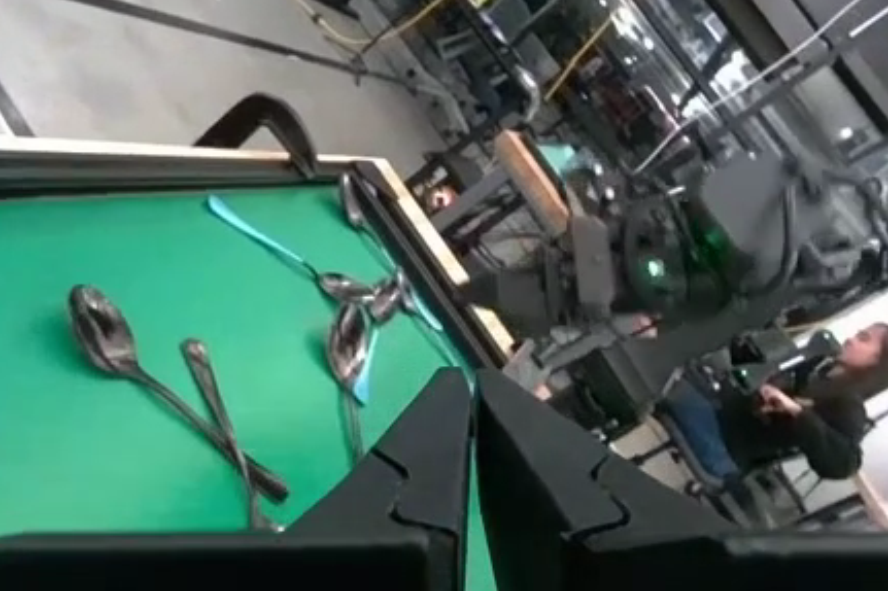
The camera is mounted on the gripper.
would 10 inches of forward travel leave the gripper short of the dark spoon @ (x=106, y=340)
no
Find the left/right offset of the dark spoon @ (x=106, y=340) relative to the tips of the gripper. Reply in plain English.
To line the gripper up with the dark spoon @ (x=106, y=340), it needs to move 6.7 inches to the left.
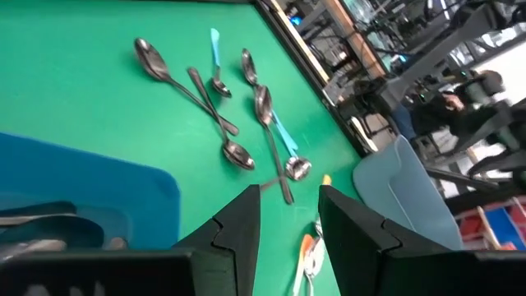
would 30 inches of forward travel leave the gripper short of the dark grey spoon @ (x=264, y=99)
no
Find the left/right offset of the dark grey spoon @ (x=264, y=99) relative to the tips of the gripper. Reply in plain English.
To line the gripper up with the dark grey spoon @ (x=264, y=99), it needs to move 0.6 inches to the left.
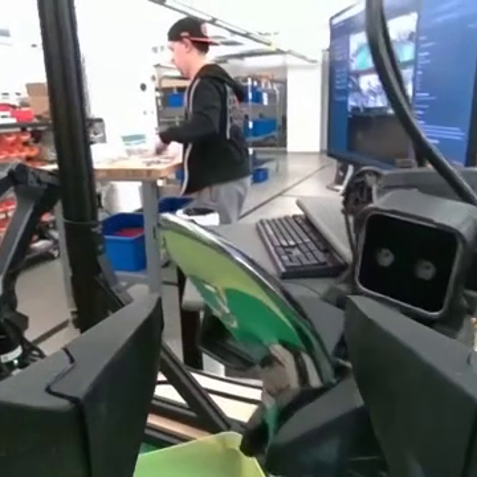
would 5 inches of forward travel leave the gripper short of the yellow bin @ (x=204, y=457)
yes
Find the left/right offset of the yellow bin relative to the tips of the gripper. Reply in plain English.
To line the gripper up with the yellow bin, it needs to move 0.8 inches to the left.
